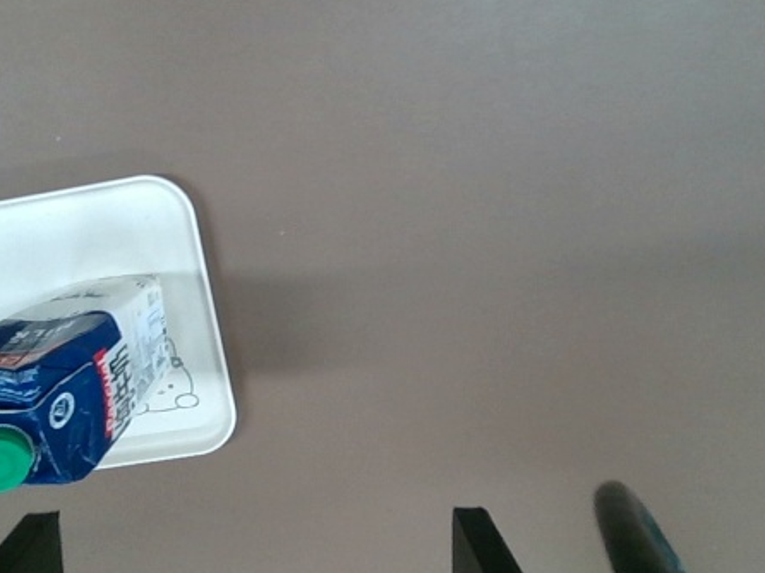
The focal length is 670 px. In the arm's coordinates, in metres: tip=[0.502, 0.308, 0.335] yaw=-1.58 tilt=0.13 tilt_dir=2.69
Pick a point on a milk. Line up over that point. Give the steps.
Milk: at (50, 397)
Where the gripper would land: (307, 253)
Error right in the picture ≈ -0.114 m
Error up in the picture ≈ -0.029 m
Picture right, in the arm's axes = (cos(yaw), sin(yaw)) = (cos(-1.58), sin(-1.58)) = (-0.009, -1.000)
Picture up, in the arm's axes = (-sin(yaw), cos(yaw)) = (1.000, -0.009)
Move = error right * picture right + error up * picture up = -0.114 * (-0.009, -1.000) + (-0.029) * (1.000, -0.009) = (-0.028, 0.114) m
New position = tip + move = (0.502, 0.308) + (-0.028, 0.114) = (0.474, 0.422) m
Length of the move = sqrt((-0.028)^2 + 0.114^2) = 0.117 m
Lined up already (within 0.02 m)? 0.117 >= 0.02, so no
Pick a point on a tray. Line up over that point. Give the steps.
Tray: at (6, 251)
Where the gripper would land: (307, 253)
Error right in the picture ≈ -0.223 m
Error up in the picture ≈ 0.004 m
Picture right, in the arm's axes = (cos(yaw), sin(yaw)) = (cos(-1.58), sin(-1.58)) = (-0.009, -1.000)
Picture up, in the arm's axes = (-sin(yaw), cos(yaw)) = (1.000, -0.009)
Move = error right * picture right + error up * picture up = -0.223 * (-0.009, -1.000) + 0.004 * (1.000, -0.009) = (0.006, 0.223) m
New position = tip + move = (0.502, 0.308) + (0.006, 0.223) = (0.508, 0.531) m
Length of the move = sqrt(0.006^2 + 0.223^2) = 0.223 m
Lined up already (within 0.02 m)? 0.223 >= 0.02, so no
